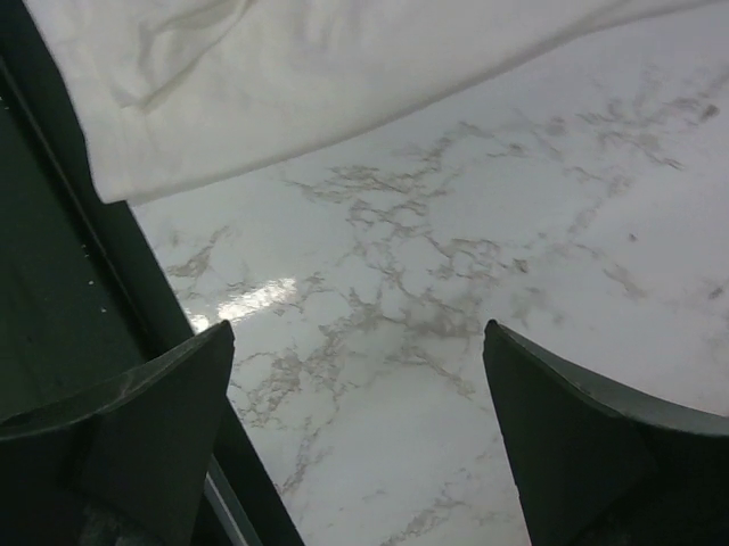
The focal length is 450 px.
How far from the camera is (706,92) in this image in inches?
11.71

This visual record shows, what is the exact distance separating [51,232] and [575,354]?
1.220 feet

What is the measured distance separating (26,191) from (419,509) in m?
0.355

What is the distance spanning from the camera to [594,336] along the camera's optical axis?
325mm

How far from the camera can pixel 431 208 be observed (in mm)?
301

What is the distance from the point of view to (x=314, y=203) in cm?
29.6

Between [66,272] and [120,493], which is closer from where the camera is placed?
[120,493]

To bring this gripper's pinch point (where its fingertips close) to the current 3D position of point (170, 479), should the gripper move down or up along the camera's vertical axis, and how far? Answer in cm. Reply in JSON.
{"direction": "down", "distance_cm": 2.7}

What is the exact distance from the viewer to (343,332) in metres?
0.314

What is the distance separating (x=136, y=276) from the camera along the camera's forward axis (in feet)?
0.985

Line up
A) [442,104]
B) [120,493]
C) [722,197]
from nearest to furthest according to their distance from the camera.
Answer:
1. [120,493]
2. [442,104]
3. [722,197]

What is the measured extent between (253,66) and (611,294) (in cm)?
29.0

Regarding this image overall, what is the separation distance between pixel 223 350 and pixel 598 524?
0.108 meters

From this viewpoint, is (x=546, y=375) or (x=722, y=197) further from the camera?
(x=722, y=197)

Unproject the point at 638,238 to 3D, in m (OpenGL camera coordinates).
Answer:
(0.196, 0.025, -0.313)

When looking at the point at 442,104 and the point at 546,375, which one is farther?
the point at 442,104

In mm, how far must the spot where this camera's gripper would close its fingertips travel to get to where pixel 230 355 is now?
44

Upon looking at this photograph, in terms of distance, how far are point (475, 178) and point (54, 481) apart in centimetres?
28.1

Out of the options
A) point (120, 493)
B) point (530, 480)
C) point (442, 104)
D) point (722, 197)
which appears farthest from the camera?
point (722, 197)

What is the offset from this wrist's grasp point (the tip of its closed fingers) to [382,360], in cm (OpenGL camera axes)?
(1.6, -4.1, -17.0)

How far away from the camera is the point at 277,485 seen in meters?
0.333

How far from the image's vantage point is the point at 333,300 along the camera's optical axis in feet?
1.013

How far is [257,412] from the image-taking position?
1.053ft

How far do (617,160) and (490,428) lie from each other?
0.694 ft

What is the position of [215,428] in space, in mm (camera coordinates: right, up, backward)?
(-44, -47, -133)

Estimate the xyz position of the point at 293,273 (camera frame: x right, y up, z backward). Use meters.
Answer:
(-0.047, 0.000, -0.304)

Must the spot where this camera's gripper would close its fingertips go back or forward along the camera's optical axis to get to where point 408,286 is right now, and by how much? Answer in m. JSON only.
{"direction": "forward", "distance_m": 0.161}
